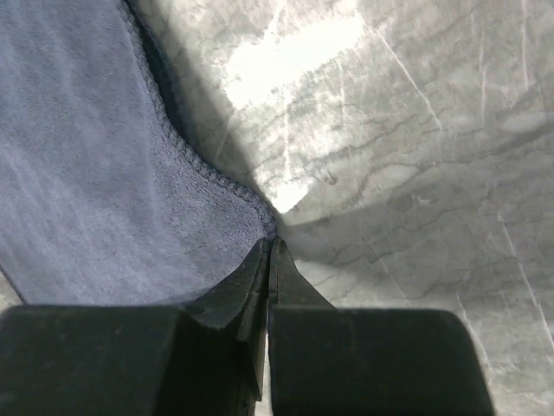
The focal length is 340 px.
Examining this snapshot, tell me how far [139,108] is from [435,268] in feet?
0.453

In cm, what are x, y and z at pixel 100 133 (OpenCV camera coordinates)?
(-9.1, -3.6, 16.7)

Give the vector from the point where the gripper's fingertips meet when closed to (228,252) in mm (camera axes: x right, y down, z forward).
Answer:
(-21, 4, 14)

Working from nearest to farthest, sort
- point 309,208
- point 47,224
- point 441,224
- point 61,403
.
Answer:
point 61,403 → point 441,224 → point 309,208 → point 47,224

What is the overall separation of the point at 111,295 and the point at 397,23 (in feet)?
0.778

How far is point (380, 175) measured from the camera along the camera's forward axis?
11.8 centimetres

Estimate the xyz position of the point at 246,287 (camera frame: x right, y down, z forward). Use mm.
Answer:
(-10, 22, 93)

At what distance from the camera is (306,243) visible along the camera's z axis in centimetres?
14.5

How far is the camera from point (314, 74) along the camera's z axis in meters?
0.114

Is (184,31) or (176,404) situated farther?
(184,31)

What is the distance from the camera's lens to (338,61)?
0.109 meters

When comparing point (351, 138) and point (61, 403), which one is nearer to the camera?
point (61, 403)

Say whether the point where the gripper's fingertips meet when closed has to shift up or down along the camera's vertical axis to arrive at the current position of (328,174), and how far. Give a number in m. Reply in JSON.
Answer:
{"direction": "up", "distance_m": 0.030}

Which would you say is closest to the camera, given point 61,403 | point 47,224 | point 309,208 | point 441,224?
point 61,403

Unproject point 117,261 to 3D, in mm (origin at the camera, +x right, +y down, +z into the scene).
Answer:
(-103, 34, 210)

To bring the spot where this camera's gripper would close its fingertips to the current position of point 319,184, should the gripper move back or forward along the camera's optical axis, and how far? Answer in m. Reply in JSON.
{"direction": "back", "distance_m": 0.019}

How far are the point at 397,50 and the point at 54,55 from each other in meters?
0.155

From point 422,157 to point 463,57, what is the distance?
3.1 cm

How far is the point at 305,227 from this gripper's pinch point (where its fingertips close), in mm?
18

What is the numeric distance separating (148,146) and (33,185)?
11.7 cm

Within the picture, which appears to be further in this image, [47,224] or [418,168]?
[47,224]

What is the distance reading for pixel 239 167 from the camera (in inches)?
5.68

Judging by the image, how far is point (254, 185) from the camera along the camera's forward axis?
0.475ft

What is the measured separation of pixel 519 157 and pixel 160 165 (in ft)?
0.454

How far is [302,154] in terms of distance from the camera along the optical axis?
12.8cm

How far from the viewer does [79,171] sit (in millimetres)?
188

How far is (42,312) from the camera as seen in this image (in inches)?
1.36
